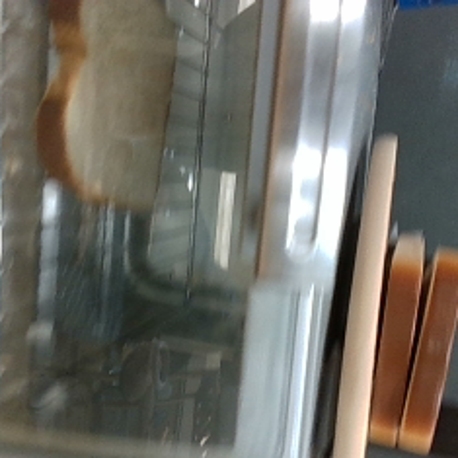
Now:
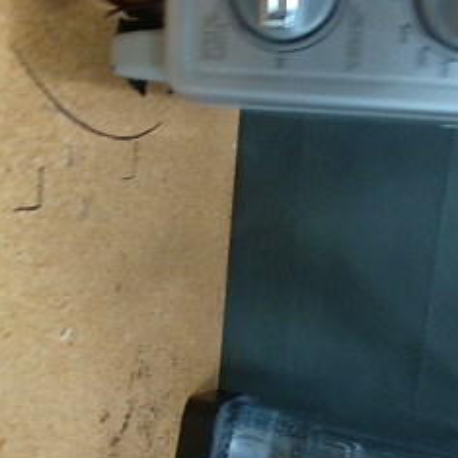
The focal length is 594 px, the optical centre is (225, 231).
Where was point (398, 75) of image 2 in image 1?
out of view
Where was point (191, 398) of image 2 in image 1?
out of view
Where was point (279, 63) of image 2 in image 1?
out of view
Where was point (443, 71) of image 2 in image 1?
out of view
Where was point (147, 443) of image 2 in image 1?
out of view
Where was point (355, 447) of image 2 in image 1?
out of view
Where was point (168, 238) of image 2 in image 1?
out of view
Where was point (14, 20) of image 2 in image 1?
out of view
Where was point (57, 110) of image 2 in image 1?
out of view
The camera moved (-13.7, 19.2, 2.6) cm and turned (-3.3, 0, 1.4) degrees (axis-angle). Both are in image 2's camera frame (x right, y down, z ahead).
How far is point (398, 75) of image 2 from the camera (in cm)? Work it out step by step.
Same point in image 1: out of view, so can't triangulate
Depth by eye ≈ 20.4 cm
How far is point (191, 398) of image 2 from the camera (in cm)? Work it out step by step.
Same point in image 1: out of view, so can't triangulate
Depth by eye ≈ 53.1 cm
